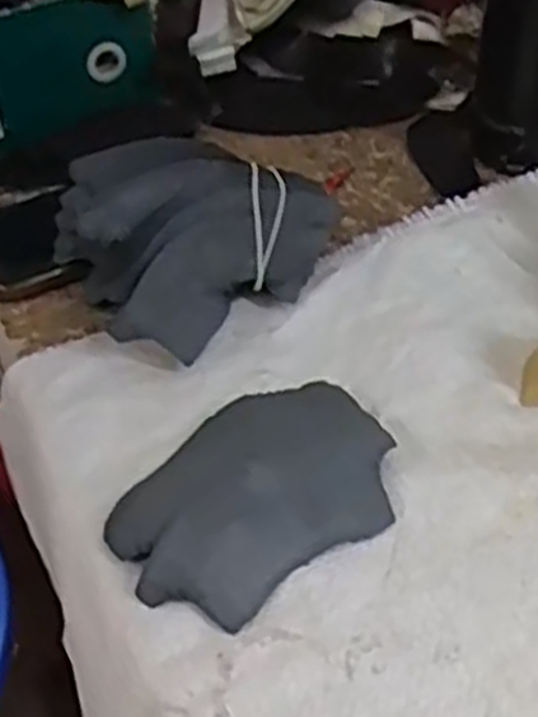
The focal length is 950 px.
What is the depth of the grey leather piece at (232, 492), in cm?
40.3
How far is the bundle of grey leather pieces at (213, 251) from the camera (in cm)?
49.4
